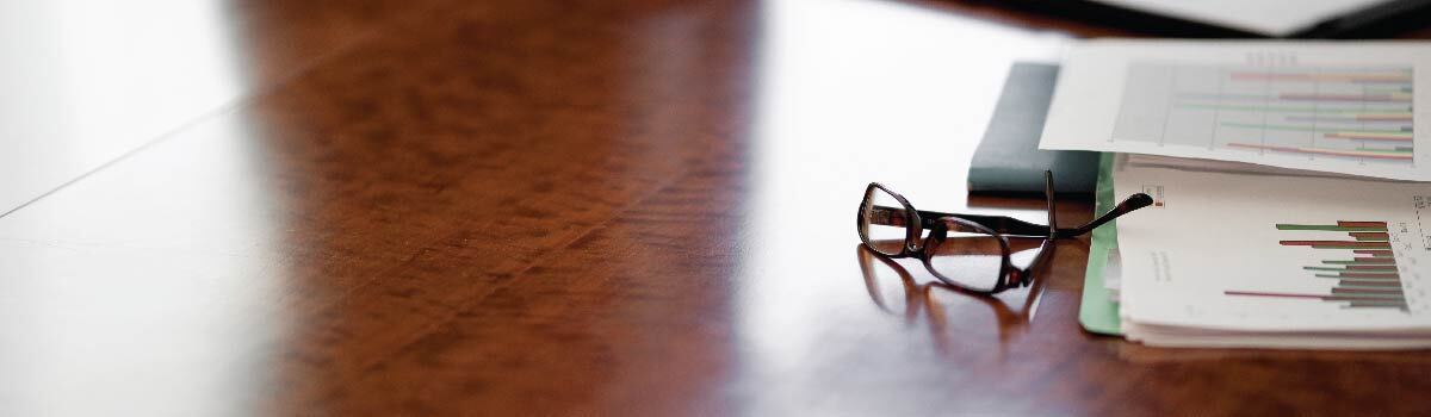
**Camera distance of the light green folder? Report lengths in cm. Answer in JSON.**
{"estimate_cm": 115}

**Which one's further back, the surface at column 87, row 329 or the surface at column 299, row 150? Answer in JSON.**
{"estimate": "surface at column 299, row 150"}

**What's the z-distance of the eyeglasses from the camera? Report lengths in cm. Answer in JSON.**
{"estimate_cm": 119}

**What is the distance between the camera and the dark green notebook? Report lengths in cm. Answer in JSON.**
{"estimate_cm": 130}

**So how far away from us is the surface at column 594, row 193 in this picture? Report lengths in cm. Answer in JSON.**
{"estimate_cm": 127}

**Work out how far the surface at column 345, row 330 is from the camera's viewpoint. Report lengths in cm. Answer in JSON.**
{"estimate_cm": 112}

